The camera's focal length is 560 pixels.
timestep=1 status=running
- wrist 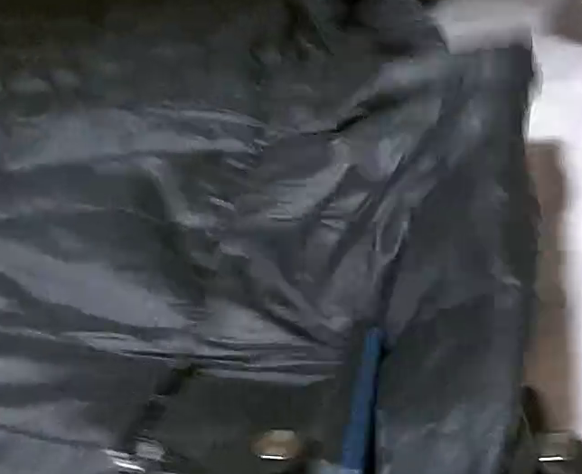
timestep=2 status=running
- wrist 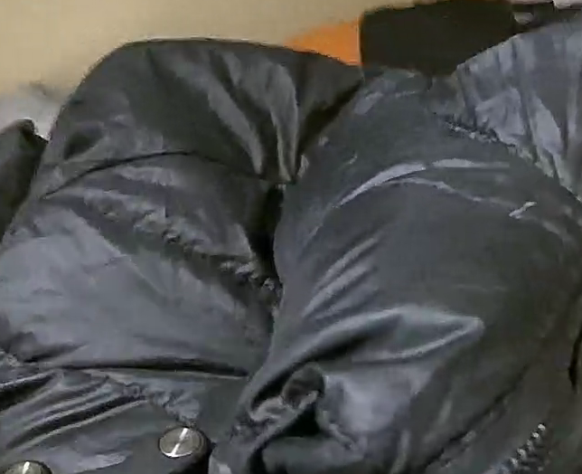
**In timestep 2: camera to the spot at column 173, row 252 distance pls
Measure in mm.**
From the look of it, the spot at column 173, row 252 is 151 mm from the camera.

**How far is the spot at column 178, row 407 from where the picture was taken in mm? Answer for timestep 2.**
From the look of it, the spot at column 178, row 407 is 132 mm from the camera.

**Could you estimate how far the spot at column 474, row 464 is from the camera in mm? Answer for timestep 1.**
Relative to the camera, the spot at column 474, row 464 sits at a depth of 83 mm.

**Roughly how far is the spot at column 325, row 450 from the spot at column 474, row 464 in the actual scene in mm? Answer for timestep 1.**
The actual distance between the spot at column 325, row 450 and the spot at column 474, row 464 is close to 25 mm.

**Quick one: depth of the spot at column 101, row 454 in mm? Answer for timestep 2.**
The spot at column 101, row 454 lies at roughly 134 mm from the camera.

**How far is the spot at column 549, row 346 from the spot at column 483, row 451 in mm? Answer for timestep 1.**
Measured point to point, the spot at column 549, row 346 and the spot at column 483, row 451 are 76 mm apart.

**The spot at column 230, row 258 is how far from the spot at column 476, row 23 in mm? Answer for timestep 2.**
The spot at column 476, row 23 and the spot at column 230, row 258 are 419 mm apart.

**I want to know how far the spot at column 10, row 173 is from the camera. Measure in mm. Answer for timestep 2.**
In camera coordinates, the spot at column 10, row 173 has a depth of 209 mm.

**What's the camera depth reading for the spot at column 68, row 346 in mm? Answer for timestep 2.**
The spot at column 68, row 346 appears at a camera distance of 150 mm.

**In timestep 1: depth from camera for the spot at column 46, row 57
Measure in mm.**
In camera coordinates, the spot at column 46, row 57 has a depth of 352 mm.

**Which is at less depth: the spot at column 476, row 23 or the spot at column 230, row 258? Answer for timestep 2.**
Of the two, the spot at column 476, row 23 and the spot at column 230, row 258, the one nearest the camera is the spot at column 230, row 258.

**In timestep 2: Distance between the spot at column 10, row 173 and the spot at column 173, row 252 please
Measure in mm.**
The actual distance between the spot at column 10, row 173 and the spot at column 173, row 252 is close to 106 mm.

